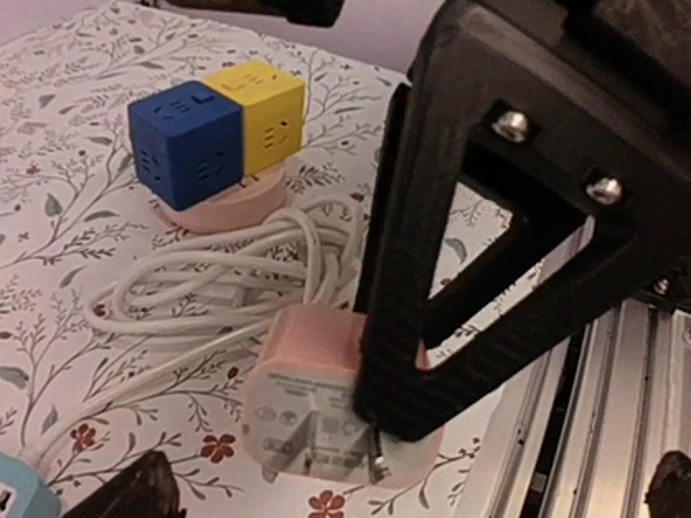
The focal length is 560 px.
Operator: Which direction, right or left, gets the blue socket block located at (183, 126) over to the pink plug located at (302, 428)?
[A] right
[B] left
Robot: [A]
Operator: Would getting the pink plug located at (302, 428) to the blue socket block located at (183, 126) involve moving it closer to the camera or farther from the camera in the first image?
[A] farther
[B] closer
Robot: [A]
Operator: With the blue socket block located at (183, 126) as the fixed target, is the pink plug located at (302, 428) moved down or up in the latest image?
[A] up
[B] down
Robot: [A]
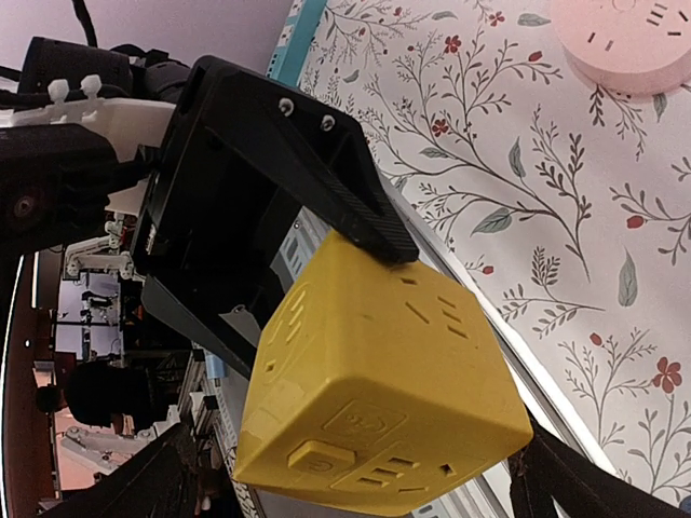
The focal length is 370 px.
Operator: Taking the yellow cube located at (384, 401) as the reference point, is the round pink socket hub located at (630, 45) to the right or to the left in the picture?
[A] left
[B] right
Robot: [B]
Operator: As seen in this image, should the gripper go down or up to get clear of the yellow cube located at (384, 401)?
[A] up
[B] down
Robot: [B]
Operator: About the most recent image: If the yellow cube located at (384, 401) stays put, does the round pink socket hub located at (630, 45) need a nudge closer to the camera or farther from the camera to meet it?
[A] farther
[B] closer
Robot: [B]
